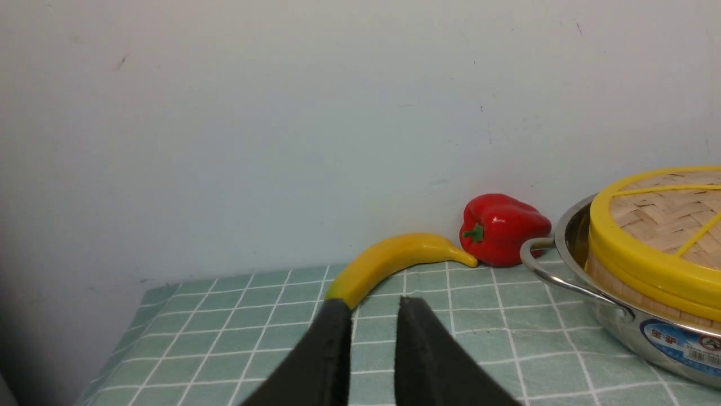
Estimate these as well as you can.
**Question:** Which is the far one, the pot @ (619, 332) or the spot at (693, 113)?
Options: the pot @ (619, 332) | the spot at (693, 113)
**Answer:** the spot at (693, 113)

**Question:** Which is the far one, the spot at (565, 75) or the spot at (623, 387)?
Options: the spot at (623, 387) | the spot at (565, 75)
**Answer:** the spot at (565, 75)

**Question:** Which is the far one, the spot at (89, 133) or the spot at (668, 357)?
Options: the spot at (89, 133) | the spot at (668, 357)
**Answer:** the spot at (89, 133)

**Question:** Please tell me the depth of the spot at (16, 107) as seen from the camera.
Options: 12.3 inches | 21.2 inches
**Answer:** 21.2 inches

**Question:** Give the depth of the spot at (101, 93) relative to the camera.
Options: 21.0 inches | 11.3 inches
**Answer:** 21.0 inches

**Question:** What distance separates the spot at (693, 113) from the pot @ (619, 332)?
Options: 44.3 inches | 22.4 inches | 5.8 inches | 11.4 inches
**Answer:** 11.4 inches

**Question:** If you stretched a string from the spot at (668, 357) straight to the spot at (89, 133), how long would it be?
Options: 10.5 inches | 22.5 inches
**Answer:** 22.5 inches

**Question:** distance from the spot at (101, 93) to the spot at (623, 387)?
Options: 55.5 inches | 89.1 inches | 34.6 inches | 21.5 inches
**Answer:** 21.5 inches

